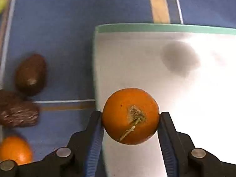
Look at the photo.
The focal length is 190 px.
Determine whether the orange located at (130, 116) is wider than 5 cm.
no
